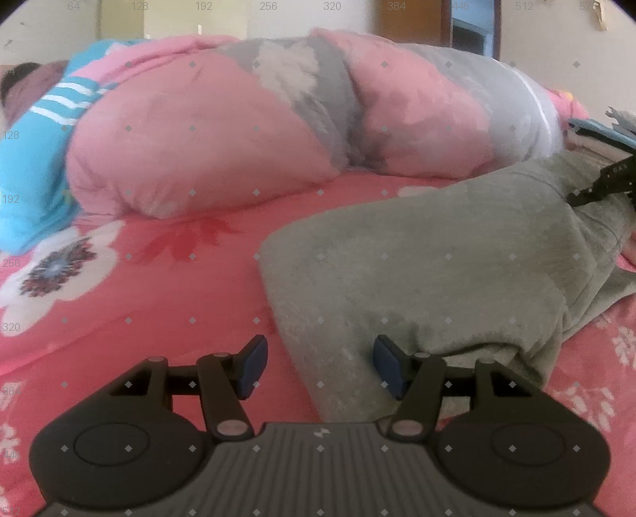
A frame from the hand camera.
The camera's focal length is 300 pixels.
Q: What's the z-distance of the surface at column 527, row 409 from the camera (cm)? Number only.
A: 5.6
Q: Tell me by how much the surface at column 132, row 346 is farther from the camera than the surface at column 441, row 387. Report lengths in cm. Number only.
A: 12.4
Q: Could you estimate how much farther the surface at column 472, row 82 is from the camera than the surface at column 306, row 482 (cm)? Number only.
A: 31.4
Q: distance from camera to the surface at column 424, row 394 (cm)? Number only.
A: 7.3
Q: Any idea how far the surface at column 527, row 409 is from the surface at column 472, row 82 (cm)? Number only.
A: 49.3
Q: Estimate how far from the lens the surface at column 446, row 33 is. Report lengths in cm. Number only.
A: 174.5
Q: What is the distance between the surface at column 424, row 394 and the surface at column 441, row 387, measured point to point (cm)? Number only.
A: 0.8
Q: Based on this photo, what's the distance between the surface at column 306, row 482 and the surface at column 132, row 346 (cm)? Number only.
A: 21.9
